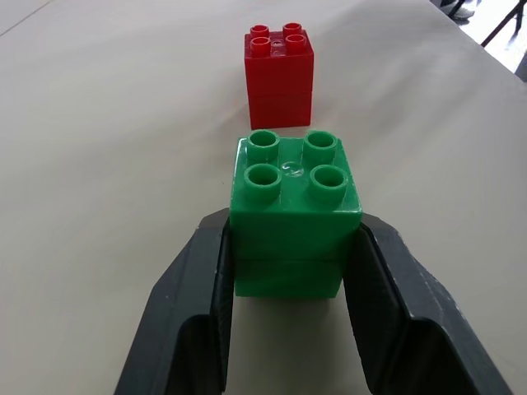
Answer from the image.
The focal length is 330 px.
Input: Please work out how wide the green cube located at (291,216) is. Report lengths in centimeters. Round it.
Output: around 3 centimeters
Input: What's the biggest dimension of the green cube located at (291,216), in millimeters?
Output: around 50 millimeters
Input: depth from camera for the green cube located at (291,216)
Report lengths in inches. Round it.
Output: around 3 inches
